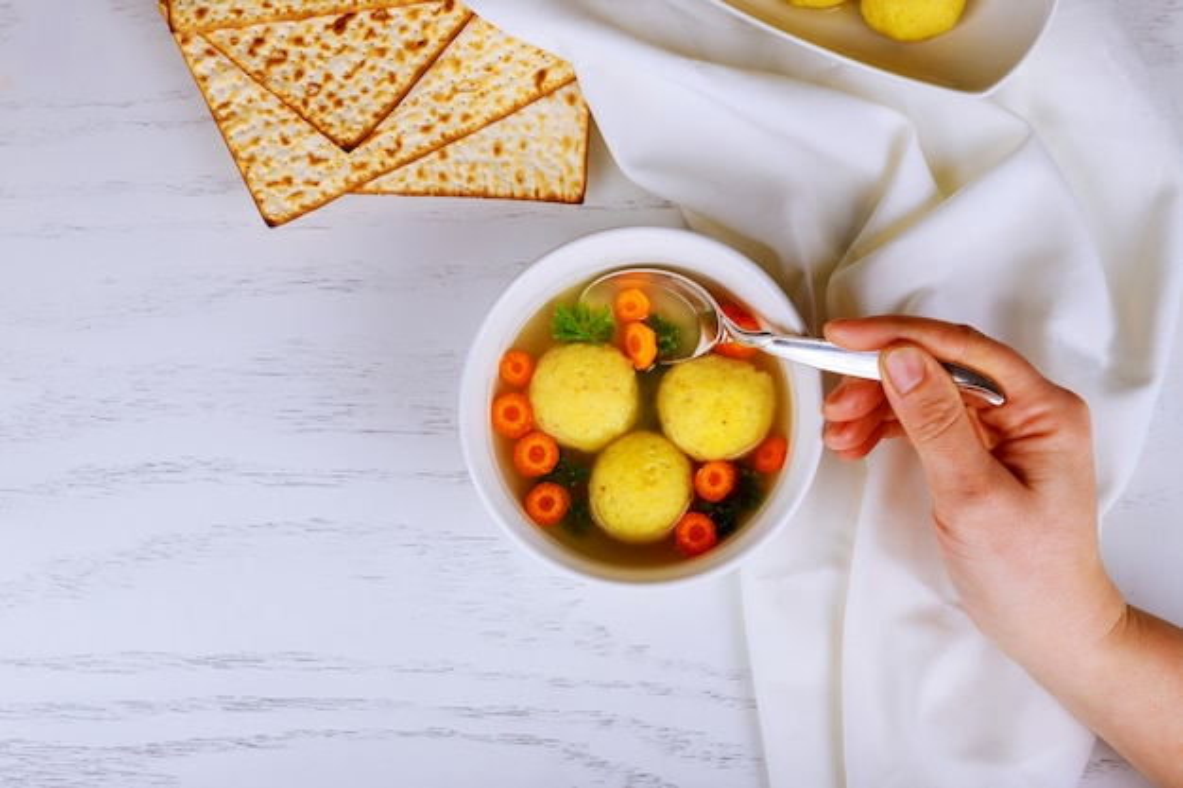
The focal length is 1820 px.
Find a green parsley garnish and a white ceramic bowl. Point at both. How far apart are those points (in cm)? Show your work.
Green parsley garnish: pixel (734, 501), depth ≈ 83.6 cm
White ceramic bowl: pixel (581, 273), depth ≈ 83.6 cm
Gap in the image plane ≈ 12.6 cm
Depth gap = 83.6 - 83.6 = 0.0 cm
Distance = √(gap in the image plane² + depth gap²) = √(12.6² + 0.0²) = 12.6 cm
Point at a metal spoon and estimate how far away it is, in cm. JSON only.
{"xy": [720, 329], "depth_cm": 83.3}
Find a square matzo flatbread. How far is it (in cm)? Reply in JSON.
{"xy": [401, 133], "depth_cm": 87.8}
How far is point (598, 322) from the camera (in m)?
0.844
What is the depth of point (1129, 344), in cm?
84.0
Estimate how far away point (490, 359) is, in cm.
82.0
